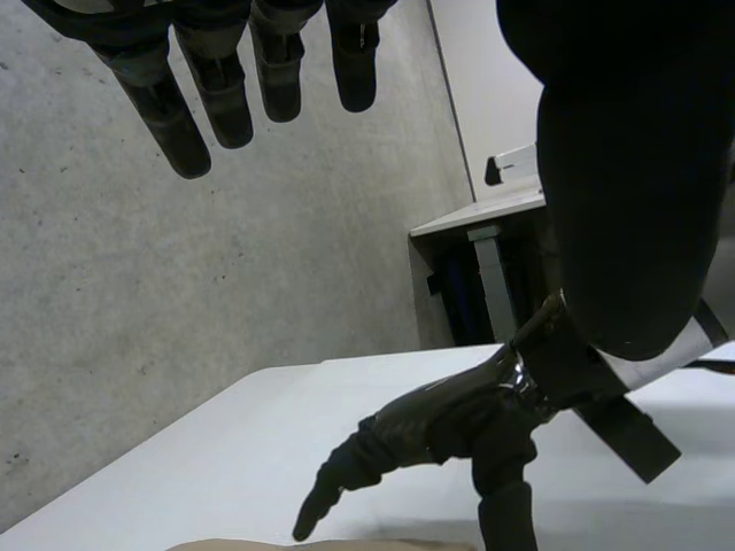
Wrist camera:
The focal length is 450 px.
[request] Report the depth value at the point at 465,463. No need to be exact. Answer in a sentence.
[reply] It's about 17 inches away.
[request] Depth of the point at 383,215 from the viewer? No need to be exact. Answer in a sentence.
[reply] The camera is 64 inches from the point at 383,215.
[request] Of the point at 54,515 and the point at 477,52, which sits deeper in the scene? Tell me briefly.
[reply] Probably the point at 477,52.
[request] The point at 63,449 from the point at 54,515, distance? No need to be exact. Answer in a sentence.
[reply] That's roughly 4 inches.
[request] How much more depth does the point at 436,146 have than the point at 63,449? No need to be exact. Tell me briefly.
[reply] 65 inches more distance.
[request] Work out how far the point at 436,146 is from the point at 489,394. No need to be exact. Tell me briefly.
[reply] Just about 86 inches.
